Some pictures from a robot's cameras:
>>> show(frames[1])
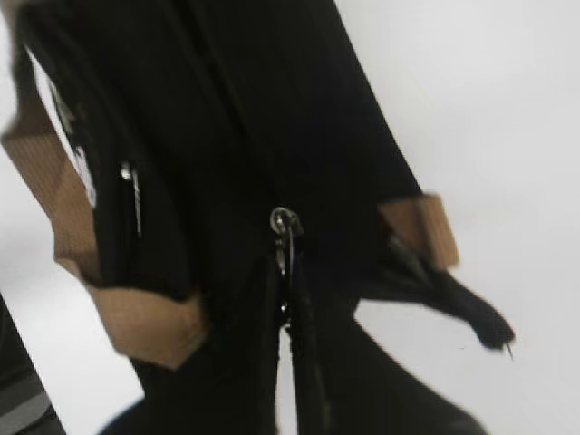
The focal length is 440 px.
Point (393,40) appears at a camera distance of 35.3 centimetres.
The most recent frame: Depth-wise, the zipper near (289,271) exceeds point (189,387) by 4.2 centimetres.
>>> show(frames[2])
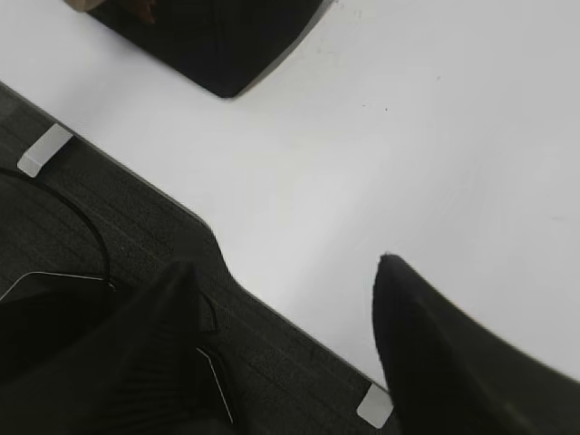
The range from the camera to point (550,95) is 37.8 centimetres.
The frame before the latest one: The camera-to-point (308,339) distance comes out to 8.1 centimetres.
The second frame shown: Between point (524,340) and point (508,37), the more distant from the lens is point (508,37).
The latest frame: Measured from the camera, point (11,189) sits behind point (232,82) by 67.6 centimetres.
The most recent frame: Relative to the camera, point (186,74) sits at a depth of 38.5 centimetres.
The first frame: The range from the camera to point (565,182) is 36.2 centimetres.
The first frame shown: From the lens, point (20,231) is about 30.7 centimetres away.
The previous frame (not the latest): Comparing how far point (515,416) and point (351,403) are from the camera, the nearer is point (351,403).
